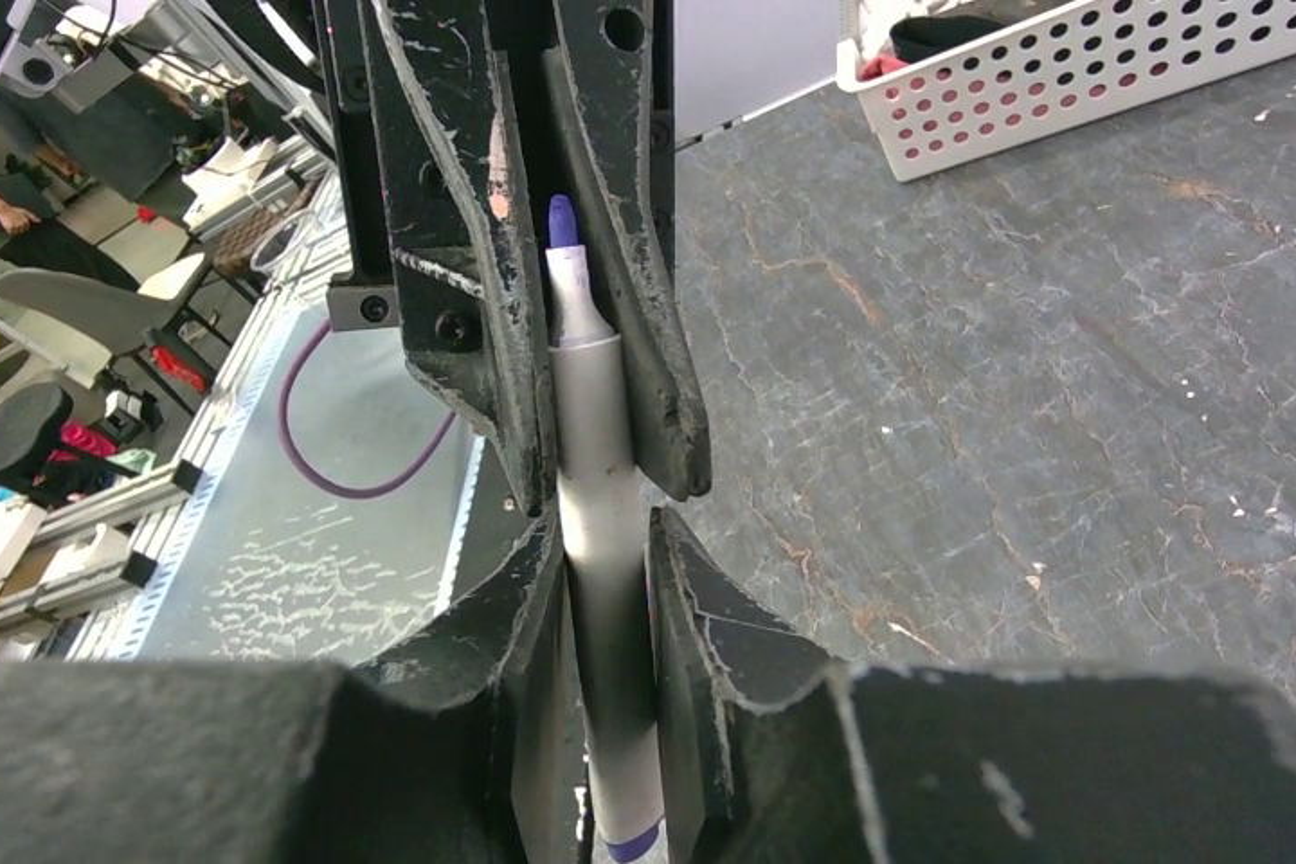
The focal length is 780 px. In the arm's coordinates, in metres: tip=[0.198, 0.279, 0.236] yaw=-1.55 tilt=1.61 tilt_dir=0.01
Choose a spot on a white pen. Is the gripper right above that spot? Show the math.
White pen: at (598, 476)
Spot straight below the gripper: (890, 822)
Error right in the image ≈ 0.016 m, ignoring height (the point only appears left of the landing spot because of the viewpoint)
Error up in the image ≈ -0.016 m, ignoring height (the point only appears above the landing spot because of the viewpoint)
Image right, in the arm's axes = (cos(yaw), sin(yaw)) = (cos(-1.55), sin(-1.55)) = (0.021, -1.000)
Image up, in the arm's axes = (-sin(yaw), cos(yaw)) = (1.000, 0.021)
Move = error right × image right + error up × image up = 0.016 × (0.021, -1.000) + (-0.016) × (1.000, 0.021) = (-0.016, -0.016) m
Target = tip + move = (0.198, 0.279) + (-0.016, -0.016) = (0.182, 0.263) m
Length of the move = √((-0.016)² + (-0.016)²) = 0.023 m
Lined up (within 0.02 m)? 0.023 ≥ 0.02, so no
